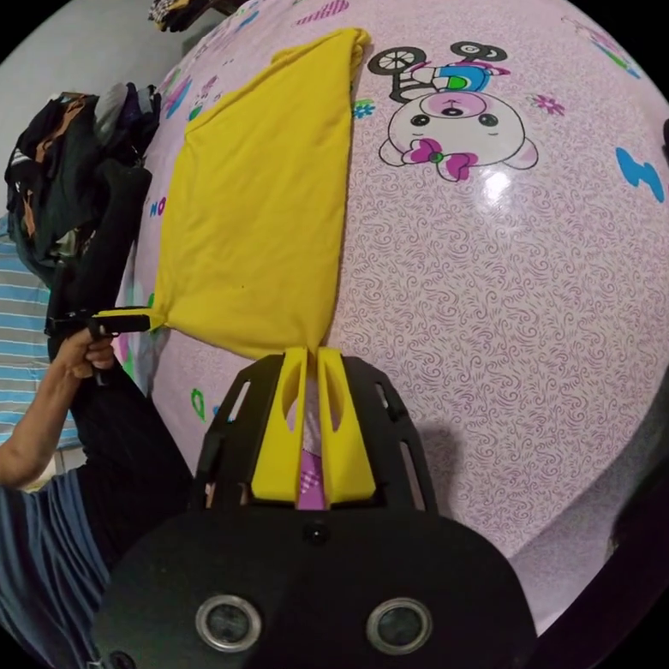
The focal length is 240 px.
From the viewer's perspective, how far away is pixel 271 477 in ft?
0.191

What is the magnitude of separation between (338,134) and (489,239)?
127mm

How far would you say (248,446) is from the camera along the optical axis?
6.6 cm

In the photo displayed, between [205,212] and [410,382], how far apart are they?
0.237 m

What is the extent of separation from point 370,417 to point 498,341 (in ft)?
0.279

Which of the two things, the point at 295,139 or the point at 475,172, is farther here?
the point at 295,139

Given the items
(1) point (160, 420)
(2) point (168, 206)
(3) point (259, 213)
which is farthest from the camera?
(1) point (160, 420)

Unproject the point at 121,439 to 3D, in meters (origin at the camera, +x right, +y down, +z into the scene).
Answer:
(-0.317, 0.155, 0.247)

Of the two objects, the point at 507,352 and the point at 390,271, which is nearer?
the point at 507,352

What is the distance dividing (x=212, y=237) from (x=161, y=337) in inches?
8.61

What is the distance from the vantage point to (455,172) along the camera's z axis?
114 mm

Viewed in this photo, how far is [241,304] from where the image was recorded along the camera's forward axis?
0.187m

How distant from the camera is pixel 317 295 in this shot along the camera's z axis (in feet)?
0.523

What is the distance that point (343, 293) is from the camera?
0.157 m

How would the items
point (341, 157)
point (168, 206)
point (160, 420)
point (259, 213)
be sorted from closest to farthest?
point (341, 157)
point (259, 213)
point (168, 206)
point (160, 420)

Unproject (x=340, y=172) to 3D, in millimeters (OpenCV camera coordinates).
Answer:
(6, -112, 145)

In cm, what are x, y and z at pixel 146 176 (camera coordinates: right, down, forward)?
(-39.9, -35.6, 35.7)

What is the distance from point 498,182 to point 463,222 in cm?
3.4

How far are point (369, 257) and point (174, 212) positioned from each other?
0.260 metres

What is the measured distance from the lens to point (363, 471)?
0.063 m

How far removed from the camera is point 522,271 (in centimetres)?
10.3

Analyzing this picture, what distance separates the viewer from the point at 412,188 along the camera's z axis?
5.05 inches

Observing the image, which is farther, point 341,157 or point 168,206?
point 168,206
